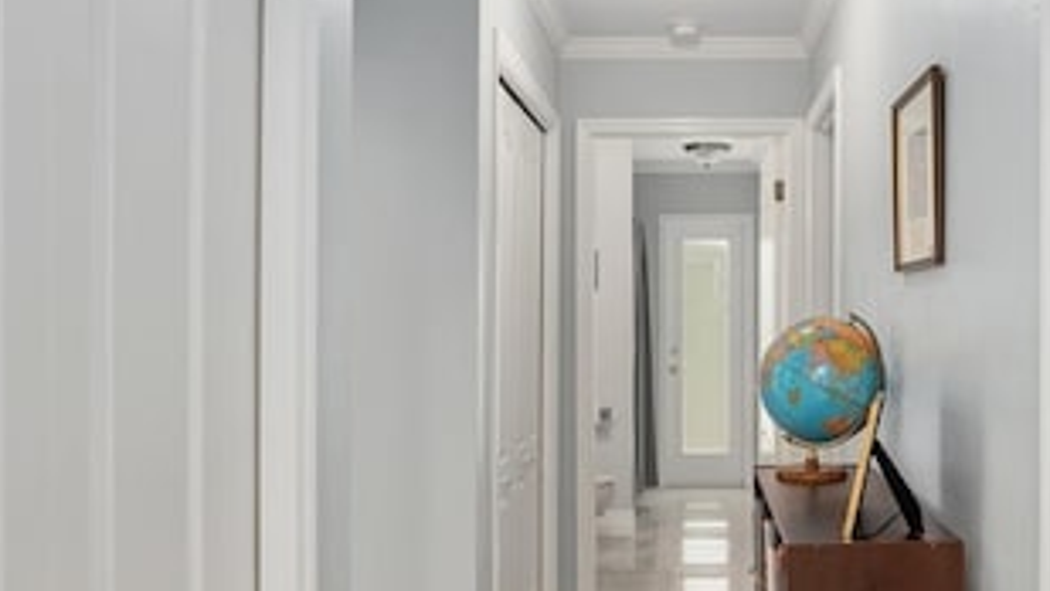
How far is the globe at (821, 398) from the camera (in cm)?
233.2
